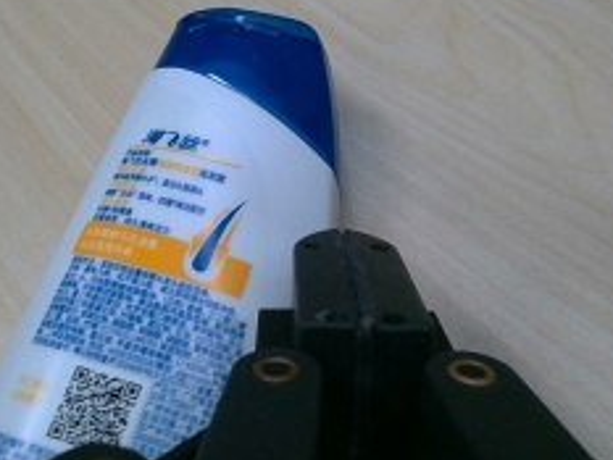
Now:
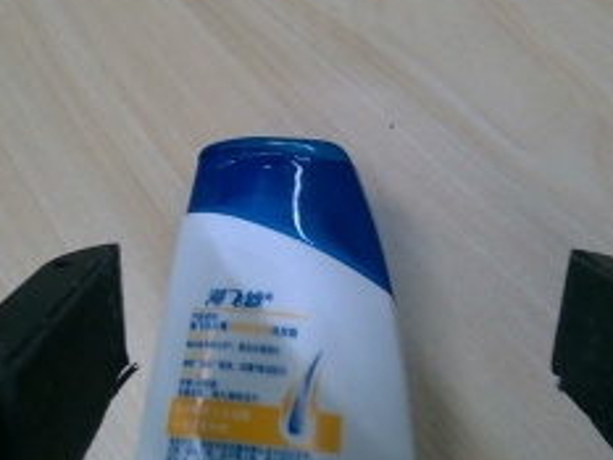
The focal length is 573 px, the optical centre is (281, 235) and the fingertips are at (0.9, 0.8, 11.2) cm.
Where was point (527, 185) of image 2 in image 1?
[385, 71]
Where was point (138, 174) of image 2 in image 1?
[15, 97]
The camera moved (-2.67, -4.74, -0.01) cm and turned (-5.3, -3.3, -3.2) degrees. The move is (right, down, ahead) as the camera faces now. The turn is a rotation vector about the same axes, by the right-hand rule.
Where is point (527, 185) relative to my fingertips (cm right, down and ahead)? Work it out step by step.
Same point in image 1: (385, 71)
Lens distortion: small
Without the rotation = (385, 71) rotated by (5.3, 3.3, 3.2) degrees = (434, 17)
Parallax in y = 17 - 185 = -168 px
Pixels from centre = 17 - 235 = -218 px
Depth = (focal length * move down - pixels from centre * move ahead) / parallax = (573 * (-4.74) - (-218) * (-0.01)) / (-168) = (-2716.02 - 2.18) / (-168) = -2718.2 / (-168) = 16.2 cm
Right of the camera = (x - centre x) * depth / focal length = (527 - 281) * 16.2 / 573 = 7.0 cm
Down from the camera = (y - centre y) * depth / focal length = (185 - 235) * 16.2 / 573 = -1.4 cm
From the fingertips = (right, down, depth) - fingertips = (7.0, -1.4, 16.2) - (0.9, 0.8, 11.2) = (6.1, -2.2, 5.0) cm
Would closing now pinch that exact spot? no
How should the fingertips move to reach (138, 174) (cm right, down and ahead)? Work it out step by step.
Same point in image 1: (15, 97)
Lens distortion: small
Without the rotation = (15, 97) rotated by (5.3, 3.3, 3.2) degrees = (57, 30)
Parallax in y = 30 - 174 = -144 px
Pixels from centre = 30 - 235 = -205 px
Depth = (focal length * move down - pixels from centre * move ahead) / parallax = (573 * (-4.74) - (-205) * (-0.01)) / (-144) = (-2716.02 - 2.05) / (-144) = -2718.07 / (-144) = 18.9 cm
Right of the camera = (x - centre x) * depth / focal length = (138 - 281) * 18.9 / 573 = -4.7 cm
Down from the camera = (y - centre y) * depth / focal length = (174 - 235) * 18.9 / 573 = -2.0 cm
From the fingertips = (right, down, depth) - fingertips = (-4.7, -2.0, 18.9) - (0.9, 0.8, 11.2) = (-5.6, -2.8, 7.7) cm
Would closing now pinch that exact spot? no
